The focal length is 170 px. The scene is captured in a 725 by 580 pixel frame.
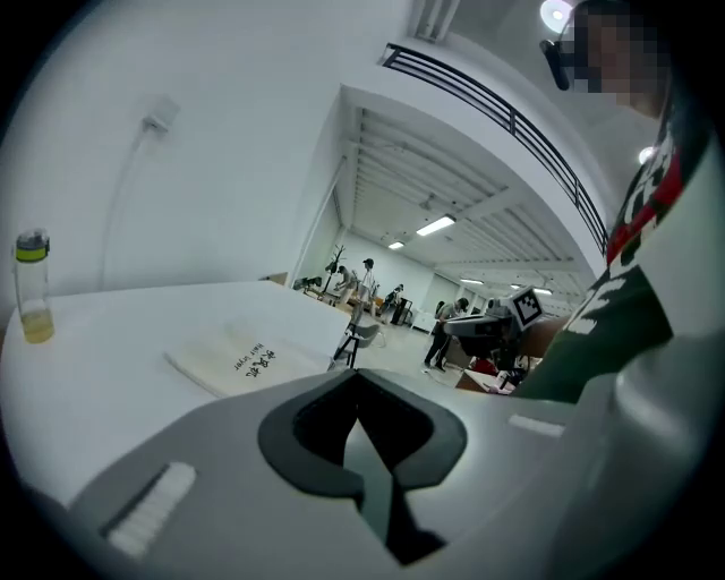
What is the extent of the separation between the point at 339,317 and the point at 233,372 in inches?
25.94

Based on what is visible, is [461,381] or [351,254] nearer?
[461,381]

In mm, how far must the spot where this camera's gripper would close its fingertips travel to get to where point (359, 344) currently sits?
1955

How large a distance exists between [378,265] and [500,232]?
2.869 metres

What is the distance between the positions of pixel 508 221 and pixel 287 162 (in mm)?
2939

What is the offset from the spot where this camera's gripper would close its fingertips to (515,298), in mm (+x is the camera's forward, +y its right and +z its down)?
(128, 269, -31)

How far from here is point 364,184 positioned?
3009 millimetres

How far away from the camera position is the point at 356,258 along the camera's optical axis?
14.865 feet

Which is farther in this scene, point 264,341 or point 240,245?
point 240,245

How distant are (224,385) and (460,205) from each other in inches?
124.23

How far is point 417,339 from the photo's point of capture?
4.372 m

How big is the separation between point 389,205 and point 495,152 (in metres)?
2.670

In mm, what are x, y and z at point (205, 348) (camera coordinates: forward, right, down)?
(292, -339, 140)

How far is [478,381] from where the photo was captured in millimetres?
1413

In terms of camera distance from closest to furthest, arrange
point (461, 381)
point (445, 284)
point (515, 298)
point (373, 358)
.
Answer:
point (515, 298) < point (461, 381) < point (373, 358) < point (445, 284)

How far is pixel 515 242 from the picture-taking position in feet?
7.858

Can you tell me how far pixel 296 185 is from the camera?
4.025 ft

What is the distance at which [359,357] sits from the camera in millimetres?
2807

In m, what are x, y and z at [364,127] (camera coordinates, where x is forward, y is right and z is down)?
(1.580, 0.066, -1.858)

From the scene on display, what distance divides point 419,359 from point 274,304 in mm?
3777

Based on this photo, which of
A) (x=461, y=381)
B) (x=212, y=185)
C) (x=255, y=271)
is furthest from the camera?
(x=461, y=381)

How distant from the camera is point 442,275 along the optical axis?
14.721 feet

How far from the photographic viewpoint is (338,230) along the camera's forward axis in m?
4.639

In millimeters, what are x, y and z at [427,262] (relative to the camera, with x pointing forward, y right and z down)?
(4535, 1917, -651)

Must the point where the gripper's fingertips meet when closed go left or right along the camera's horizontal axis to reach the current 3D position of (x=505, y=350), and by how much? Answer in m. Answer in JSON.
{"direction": "right", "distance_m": 0.256}

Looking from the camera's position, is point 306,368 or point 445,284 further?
point 445,284

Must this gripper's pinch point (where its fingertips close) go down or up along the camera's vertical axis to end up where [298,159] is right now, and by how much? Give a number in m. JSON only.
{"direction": "up", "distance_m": 0.982}
